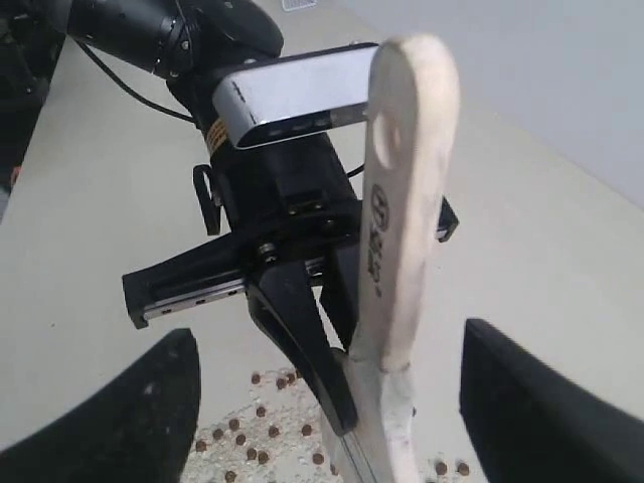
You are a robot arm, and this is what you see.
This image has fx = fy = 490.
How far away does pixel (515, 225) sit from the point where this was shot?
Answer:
52.3 cm
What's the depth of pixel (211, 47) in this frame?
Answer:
26.0 cm
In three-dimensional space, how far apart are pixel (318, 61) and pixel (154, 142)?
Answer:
63.9 cm
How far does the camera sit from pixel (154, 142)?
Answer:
78.3 cm
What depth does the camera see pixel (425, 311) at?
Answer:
45.2 cm
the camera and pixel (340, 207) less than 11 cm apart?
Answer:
no
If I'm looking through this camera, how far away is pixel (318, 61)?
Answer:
20.3 cm
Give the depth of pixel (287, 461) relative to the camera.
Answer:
36.2 cm
